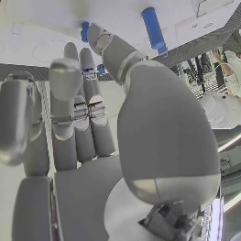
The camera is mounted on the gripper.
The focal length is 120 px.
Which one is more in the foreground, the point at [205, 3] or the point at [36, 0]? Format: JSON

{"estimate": "point at [36, 0]"}

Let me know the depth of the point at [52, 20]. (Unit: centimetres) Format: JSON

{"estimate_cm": 10.0}

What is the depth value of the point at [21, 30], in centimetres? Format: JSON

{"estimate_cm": 9.3}

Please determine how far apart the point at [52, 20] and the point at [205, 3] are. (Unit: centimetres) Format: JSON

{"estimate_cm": 19.3}

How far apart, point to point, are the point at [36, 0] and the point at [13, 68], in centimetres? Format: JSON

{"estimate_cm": 14.6}

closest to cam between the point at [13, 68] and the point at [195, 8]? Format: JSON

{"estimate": "point at [195, 8]"}

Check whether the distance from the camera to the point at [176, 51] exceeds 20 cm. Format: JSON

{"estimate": true}

